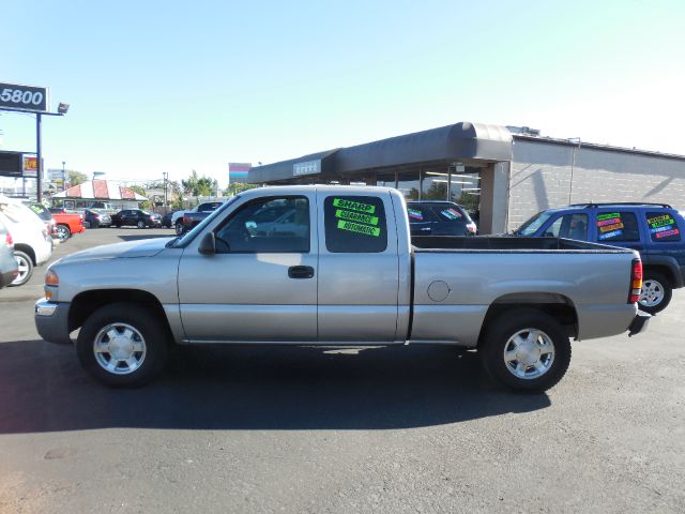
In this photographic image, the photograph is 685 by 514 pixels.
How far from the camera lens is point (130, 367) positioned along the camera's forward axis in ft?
15.4

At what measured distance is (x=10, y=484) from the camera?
316cm

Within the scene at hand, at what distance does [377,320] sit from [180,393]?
1890 mm

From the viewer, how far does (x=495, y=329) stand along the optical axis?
470 cm

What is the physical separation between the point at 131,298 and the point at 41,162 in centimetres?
2516

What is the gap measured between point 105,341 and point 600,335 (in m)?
4.55

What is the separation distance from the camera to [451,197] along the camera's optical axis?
20500 mm

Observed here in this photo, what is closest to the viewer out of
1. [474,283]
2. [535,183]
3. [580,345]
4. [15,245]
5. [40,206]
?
[474,283]

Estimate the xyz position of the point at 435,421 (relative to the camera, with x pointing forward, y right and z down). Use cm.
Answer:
(418, 75, 133)

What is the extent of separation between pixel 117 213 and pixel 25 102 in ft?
41.2

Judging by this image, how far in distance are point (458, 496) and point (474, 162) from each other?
52.0 feet

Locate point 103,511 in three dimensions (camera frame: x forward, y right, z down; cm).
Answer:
(290, -134, 143)

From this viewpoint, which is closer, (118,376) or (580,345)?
(118,376)

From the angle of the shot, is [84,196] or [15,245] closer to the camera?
[15,245]

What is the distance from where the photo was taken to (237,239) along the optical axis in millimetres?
4660

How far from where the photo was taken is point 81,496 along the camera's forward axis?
305 cm

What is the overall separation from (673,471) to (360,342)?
2476mm

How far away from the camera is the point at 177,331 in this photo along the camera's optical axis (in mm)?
4617

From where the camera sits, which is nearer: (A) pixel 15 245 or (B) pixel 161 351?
(B) pixel 161 351

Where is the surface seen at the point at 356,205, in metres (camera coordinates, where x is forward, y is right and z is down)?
(4.71, 0.13, -0.47)

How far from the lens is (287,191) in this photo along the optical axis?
4.72 meters

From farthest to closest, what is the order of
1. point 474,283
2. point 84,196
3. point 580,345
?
1. point 84,196
2. point 580,345
3. point 474,283

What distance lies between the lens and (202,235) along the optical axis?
459 cm
